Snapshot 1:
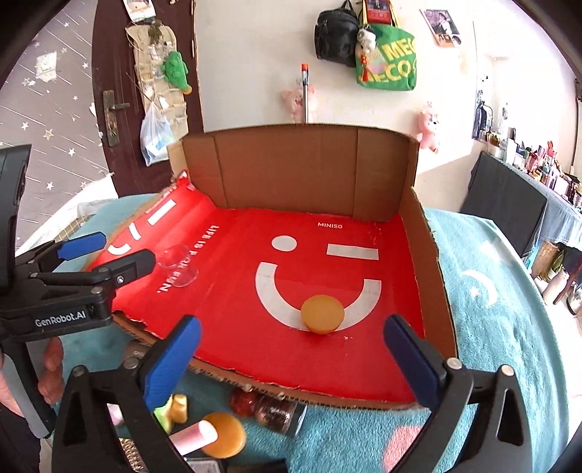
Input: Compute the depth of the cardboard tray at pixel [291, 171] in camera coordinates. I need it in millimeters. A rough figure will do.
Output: 305
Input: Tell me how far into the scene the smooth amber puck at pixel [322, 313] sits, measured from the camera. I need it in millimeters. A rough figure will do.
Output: 185
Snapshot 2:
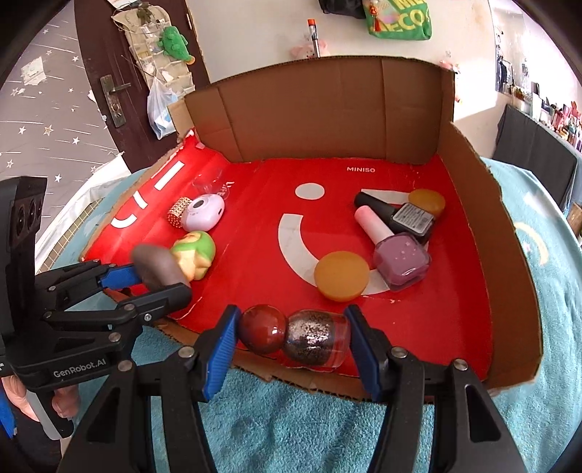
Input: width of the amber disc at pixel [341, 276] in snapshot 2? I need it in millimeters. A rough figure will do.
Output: 37
